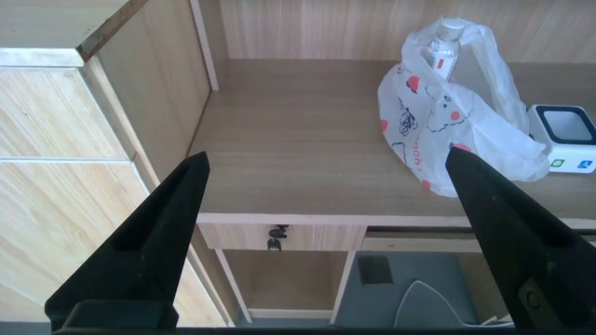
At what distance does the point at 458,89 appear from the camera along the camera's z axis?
1.320 feet

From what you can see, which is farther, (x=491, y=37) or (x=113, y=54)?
(x=491, y=37)

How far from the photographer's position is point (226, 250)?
63.3cm

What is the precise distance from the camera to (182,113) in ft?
1.673

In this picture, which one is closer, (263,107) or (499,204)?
(499,204)

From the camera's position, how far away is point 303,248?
56.3cm

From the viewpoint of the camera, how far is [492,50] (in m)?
0.552

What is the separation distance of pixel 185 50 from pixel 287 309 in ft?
2.377

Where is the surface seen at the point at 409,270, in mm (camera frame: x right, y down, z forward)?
(391, 343, 1080)

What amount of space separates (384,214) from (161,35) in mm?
416

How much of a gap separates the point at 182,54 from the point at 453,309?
3.534 ft

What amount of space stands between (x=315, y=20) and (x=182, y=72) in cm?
32.7

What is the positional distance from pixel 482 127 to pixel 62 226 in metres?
0.629

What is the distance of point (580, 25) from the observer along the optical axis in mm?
707

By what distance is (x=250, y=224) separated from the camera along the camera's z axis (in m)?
0.494

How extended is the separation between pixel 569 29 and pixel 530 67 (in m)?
0.100

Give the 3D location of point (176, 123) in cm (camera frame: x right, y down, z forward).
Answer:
(-19.7, -8.1, 49.0)

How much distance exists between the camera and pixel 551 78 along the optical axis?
730 mm

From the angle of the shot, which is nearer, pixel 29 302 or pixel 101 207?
pixel 101 207

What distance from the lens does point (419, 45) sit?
0.506m

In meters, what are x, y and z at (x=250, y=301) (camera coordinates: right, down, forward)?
(-0.140, 0.377, 0.893)

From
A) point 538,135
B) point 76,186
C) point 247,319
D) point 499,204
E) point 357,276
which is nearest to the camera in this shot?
point 499,204

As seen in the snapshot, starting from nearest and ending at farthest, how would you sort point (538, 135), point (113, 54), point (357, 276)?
point (113, 54) < point (538, 135) < point (357, 276)
